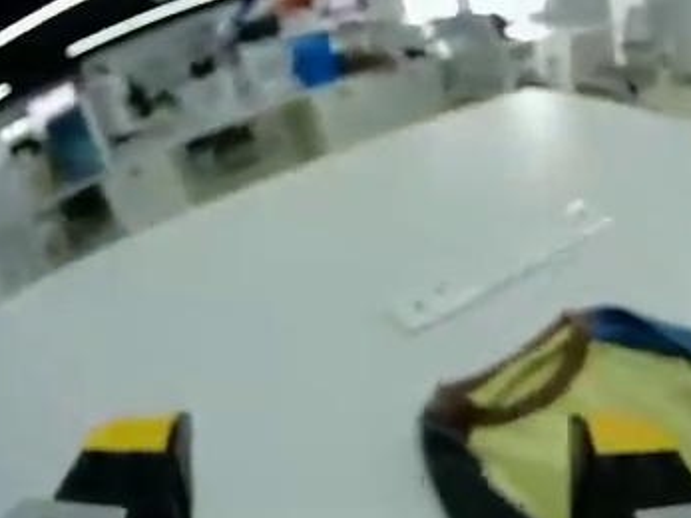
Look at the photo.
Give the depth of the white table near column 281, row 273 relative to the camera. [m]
0.526 metres.

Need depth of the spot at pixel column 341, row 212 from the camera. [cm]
The spot at pixel column 341, row 212 sits about 63.4 centimetres away.

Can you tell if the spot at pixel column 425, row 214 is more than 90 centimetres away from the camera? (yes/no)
no

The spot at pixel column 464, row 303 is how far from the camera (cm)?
I'd estimate 38.8 centimetres.

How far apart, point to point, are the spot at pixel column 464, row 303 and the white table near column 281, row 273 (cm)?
They're about 23.7 centimetres apart.

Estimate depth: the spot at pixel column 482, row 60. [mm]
Close to 2024 millimetres.

